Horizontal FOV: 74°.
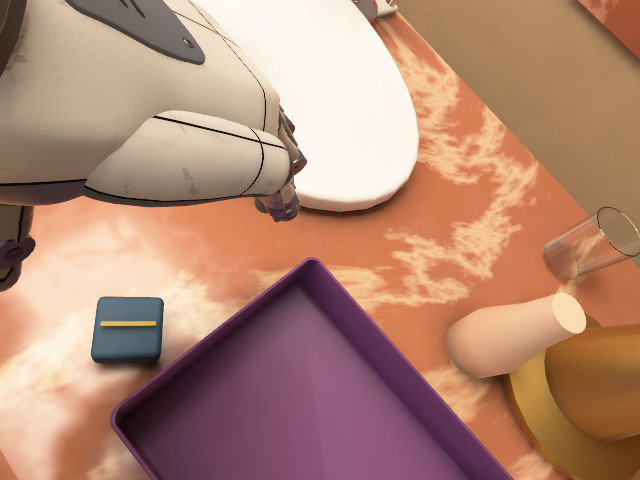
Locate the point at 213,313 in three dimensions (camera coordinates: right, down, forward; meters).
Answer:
(-0.097, 0.067, 0.388)

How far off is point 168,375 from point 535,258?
48.1 centimetres

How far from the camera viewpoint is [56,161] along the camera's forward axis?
0.075m

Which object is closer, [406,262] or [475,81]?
[406,262]

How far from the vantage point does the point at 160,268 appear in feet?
1.277

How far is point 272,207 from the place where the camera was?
16.7cm

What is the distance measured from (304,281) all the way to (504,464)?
0.268 meters

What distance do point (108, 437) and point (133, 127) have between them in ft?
1.026

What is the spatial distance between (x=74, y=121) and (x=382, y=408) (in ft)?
1.265

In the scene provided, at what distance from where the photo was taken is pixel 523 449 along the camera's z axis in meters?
0.437

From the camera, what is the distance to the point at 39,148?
0.233 feet

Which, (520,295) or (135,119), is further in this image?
(520,295)

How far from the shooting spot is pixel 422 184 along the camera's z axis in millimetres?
560

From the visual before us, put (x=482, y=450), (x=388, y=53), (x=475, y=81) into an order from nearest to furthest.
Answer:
(x=482, y=450) < (x=388, y=53) < (x=475, y=81)

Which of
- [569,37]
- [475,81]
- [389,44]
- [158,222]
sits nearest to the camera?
[158,222]

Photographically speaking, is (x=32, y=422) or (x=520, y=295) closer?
(x=32, y=422)

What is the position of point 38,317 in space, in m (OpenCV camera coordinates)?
(-0.223, 0.061, 0.338)

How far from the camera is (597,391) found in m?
0.415

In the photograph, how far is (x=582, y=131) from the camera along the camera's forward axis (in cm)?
124.3

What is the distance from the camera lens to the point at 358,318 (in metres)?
0.383

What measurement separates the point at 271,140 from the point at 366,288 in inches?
13.67

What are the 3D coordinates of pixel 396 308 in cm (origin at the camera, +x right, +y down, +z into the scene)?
(8.2, 7.4, 45.9)

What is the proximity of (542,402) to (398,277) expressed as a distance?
7.72 inches
